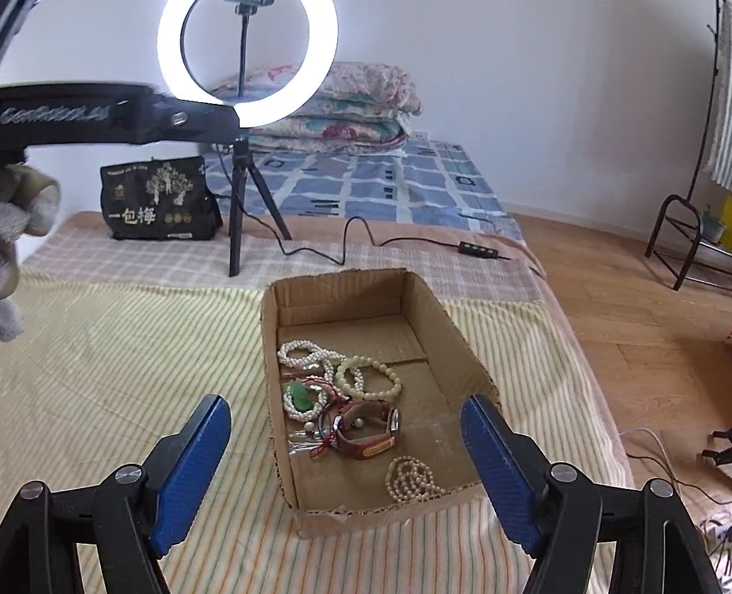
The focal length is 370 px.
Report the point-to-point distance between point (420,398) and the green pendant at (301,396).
Approximately 11.3cm
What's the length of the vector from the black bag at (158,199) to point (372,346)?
Approximately 45.7cm
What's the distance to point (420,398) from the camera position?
Approximately 34.3cm
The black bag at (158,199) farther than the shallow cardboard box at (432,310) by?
Approximately 17.8cm
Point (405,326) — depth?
Approximately 42.3cm
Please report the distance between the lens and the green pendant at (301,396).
Approximately 33.0cm
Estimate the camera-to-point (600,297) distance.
Approximately 115.7cm
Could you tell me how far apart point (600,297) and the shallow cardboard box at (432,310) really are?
Approximately 110.8cm
